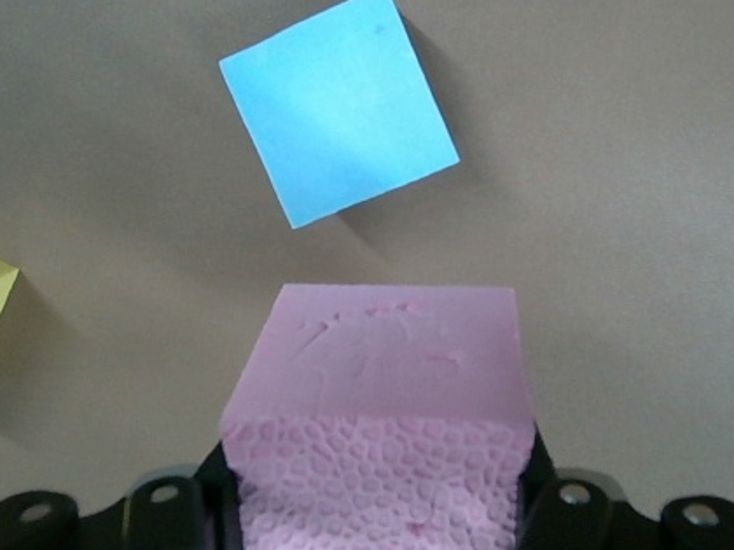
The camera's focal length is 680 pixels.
Between the light blue block at pixel column 336, row 130 and the pink block at pixel column 373, row 458, the lens is nearest to the pink block.
In reality, the light blue block at pixel column 336, row 130 is 5.9 cm wide.
The light blue block at pixel column 336, row 130 and the pink block at pixel column 373, row 458 are 12.0 cm apart.
